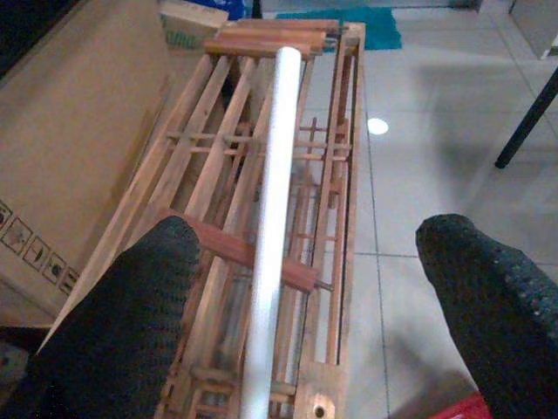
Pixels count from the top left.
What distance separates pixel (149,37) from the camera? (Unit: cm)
52.5

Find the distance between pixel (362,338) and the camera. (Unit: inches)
29.1

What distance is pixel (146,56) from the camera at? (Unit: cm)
51.7

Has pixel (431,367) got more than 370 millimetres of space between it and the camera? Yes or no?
yes

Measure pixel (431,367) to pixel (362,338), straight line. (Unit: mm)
140

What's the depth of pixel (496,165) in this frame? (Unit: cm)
98.2

